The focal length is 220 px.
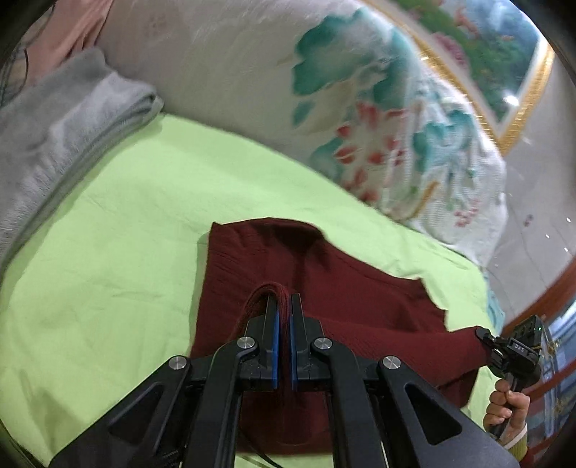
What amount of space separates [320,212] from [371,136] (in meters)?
0.18

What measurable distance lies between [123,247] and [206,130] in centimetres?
24.9

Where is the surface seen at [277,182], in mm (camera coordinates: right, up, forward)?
(-10, 98, 355)

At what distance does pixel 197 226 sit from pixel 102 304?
14.2 cm

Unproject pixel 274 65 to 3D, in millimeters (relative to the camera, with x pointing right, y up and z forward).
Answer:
(-15, 286, 277)

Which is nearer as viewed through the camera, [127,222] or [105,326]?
[105,326]

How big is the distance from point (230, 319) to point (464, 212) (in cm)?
74.2

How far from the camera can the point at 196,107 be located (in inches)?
12.70

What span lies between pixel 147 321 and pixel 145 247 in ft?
0.26

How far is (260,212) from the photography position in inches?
12.12

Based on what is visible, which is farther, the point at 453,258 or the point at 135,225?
the point at 453,258

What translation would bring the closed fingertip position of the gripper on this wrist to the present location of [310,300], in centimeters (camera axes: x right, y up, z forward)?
(3.1, -3.3, 12.4)

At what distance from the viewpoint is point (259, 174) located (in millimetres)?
345

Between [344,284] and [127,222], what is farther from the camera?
[344,284]

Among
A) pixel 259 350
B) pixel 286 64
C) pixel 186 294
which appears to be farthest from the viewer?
pixel 286 64

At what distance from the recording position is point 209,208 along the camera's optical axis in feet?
0.88

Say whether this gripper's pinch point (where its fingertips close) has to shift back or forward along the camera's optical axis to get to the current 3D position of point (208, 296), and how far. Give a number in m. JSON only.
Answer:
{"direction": "forward", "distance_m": 0.070}

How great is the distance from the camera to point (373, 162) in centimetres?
40.8

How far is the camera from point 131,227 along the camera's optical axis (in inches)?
8.14

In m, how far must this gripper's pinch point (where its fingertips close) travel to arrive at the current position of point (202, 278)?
0.12

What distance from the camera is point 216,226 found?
0.25m

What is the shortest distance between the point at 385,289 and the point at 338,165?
0.26m

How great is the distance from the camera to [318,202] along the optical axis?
1.260 feet

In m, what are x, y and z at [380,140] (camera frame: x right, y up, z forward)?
(0.187, 0.198, 0.370)

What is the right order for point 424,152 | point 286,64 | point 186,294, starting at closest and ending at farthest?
point 186,294
point 286,64
point 424,152

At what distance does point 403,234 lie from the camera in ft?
1.62

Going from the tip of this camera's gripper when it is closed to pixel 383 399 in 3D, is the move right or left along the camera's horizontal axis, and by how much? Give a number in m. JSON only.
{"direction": "right", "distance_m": 0.033}
